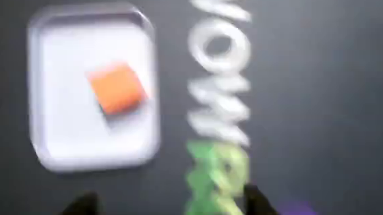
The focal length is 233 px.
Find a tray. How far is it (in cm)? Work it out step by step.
Location: (63, 127)
Edges: (88, 4), (97, 170)
Apparent size = sqrt((97 - 88)**2 + (170 - 4)**2) = 166 px
Physical size ~ 15.6 cm
Depth = focal length * physical size / apparent size = 233 * 15.6 / 166 = 21.9 cm
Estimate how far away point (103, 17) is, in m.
0.23
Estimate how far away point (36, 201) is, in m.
0.21
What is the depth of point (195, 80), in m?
0.23
